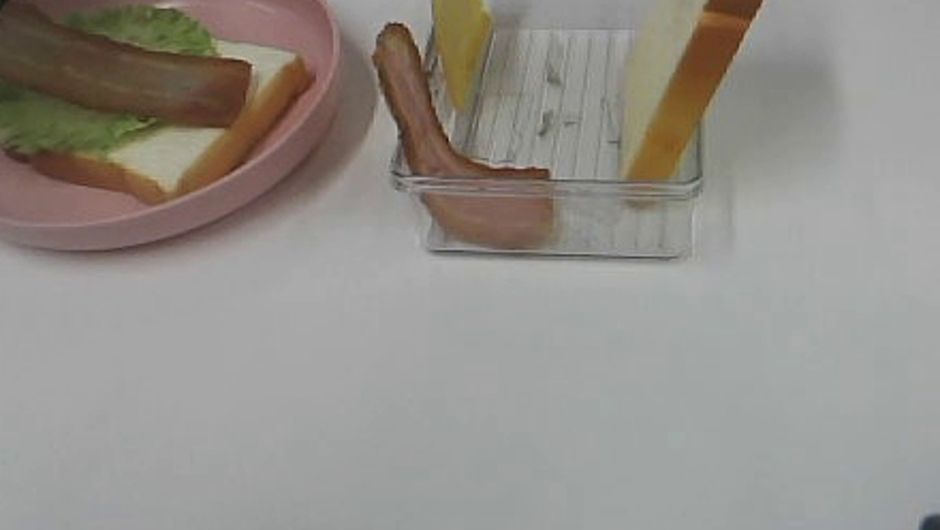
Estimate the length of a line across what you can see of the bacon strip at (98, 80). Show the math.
True size ≈ 3.2 cm
Edges: (91, 106), (109, 40)
Apparent size = √((109 - 91)² + (106 - 40)²) = 68 px
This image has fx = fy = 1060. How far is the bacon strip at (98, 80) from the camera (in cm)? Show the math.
Distance = focal length · true size / apparent size = 1060 · 3.2 / 68 = 49.9 cm
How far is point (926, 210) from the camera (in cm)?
49.0
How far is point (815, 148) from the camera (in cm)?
51.9
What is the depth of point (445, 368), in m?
0.44
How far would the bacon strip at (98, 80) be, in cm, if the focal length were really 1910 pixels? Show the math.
Distance = focal length · true size / apparent size = 1910 · 3.2 / 68 = 89.9 cm
